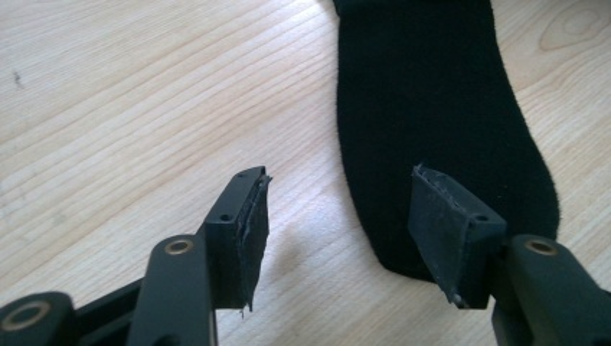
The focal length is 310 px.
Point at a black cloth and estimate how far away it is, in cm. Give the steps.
Location: (430, 113)
Opposite edges: (341, 153), (514, 95)
Span in pixels = √((514 - 341)² + (153 - 95)²) = 182 px
True span ≈ 8.9 cm
Distance from the camera = focal length · true span / span in pixels = 310 · 8.9 / 182 = 15.2 cm
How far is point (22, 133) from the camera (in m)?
0.163
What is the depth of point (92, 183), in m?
0.147
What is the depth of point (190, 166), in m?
0.148
